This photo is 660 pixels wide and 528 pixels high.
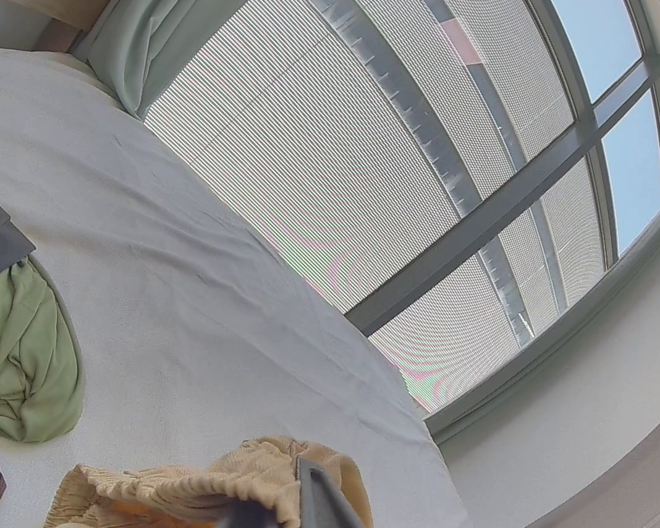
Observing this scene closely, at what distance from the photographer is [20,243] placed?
20.2cm

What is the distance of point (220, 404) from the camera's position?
0.353 meters

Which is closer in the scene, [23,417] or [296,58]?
[23,417]

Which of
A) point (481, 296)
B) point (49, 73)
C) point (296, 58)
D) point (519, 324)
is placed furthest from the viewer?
point (519, 324)

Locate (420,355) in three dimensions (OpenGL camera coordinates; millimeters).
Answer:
(513, -497, -1729)

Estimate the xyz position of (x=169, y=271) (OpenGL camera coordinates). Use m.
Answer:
(-0.246, -0.008, -0.454)

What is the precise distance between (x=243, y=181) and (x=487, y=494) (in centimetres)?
211.5

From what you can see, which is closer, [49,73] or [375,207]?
[49,73]

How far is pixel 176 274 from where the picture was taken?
466mm

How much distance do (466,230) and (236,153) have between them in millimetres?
1089

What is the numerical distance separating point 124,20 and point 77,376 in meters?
0.986

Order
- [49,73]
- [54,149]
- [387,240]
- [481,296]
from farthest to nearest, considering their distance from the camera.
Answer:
[481,296], [387,240], [49,73], [54,149]

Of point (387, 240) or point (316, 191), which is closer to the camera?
point (316, 191)

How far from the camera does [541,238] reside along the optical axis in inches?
63.65

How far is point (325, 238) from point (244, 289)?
2.464ft

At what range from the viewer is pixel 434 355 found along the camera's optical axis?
5.780 feet

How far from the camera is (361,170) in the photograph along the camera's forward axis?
4.240ft

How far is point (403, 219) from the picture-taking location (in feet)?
4.801

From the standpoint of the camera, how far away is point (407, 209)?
144.5 centimetres

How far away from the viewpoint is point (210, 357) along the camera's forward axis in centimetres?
40.3

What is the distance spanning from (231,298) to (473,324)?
1545 millimetres

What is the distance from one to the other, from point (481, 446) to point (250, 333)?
189.2 cm

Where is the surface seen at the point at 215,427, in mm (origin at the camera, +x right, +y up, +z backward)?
(-126, -184, -316)
